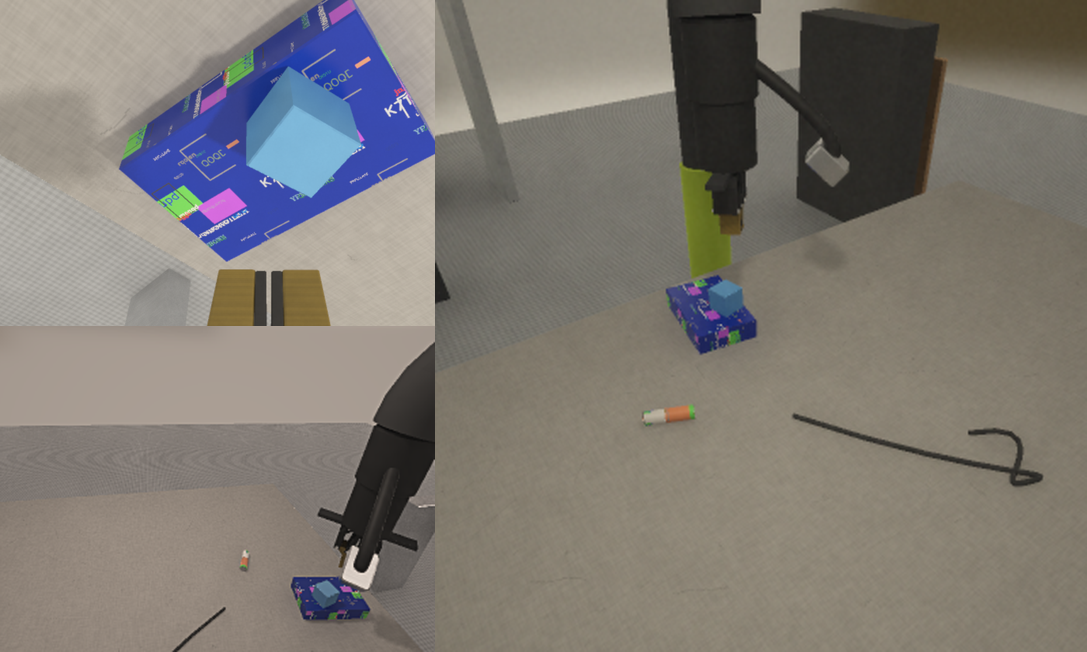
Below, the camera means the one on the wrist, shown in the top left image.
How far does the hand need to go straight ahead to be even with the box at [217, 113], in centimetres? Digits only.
9.5

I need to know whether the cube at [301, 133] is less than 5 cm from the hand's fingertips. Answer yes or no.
No

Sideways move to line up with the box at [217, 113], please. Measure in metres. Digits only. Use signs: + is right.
-0.020

